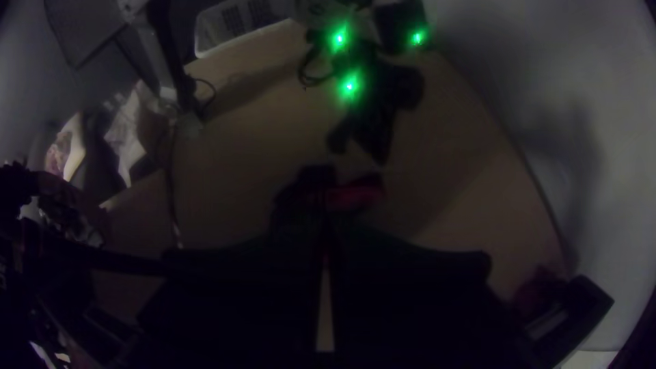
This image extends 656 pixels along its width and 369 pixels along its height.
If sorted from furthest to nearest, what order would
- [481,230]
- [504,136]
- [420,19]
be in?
[504,136] > [481,230] > [420,19]

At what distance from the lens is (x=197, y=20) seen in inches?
29.25

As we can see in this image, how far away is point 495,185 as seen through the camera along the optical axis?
0.400 metres

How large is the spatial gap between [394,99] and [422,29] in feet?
0.290

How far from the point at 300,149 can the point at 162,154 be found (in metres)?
0.349

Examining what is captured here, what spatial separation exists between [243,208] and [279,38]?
19.65 inches

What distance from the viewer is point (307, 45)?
1.977 feet

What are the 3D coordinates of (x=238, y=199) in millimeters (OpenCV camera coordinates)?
(-173, 82, 421)

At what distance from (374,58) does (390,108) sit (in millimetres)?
62

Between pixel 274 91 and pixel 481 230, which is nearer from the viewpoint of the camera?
pixel 481 230

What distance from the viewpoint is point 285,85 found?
539mm

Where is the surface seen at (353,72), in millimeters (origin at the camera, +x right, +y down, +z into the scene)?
(29, -98, 259)

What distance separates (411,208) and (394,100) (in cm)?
22.3

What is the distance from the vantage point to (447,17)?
56.8cm

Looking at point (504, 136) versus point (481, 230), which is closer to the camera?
point (481, 230)

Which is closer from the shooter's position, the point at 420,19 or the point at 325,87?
the point at 420,19

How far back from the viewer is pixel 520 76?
424 mm

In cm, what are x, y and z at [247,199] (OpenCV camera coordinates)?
(-15.3, 8.1, 42.0)

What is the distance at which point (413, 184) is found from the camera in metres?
0.416

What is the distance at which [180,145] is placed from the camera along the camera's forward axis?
48.4cm

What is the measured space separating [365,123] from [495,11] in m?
0.525

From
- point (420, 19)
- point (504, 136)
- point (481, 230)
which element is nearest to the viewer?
point (420, 19)

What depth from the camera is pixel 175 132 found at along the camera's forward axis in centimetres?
50.0
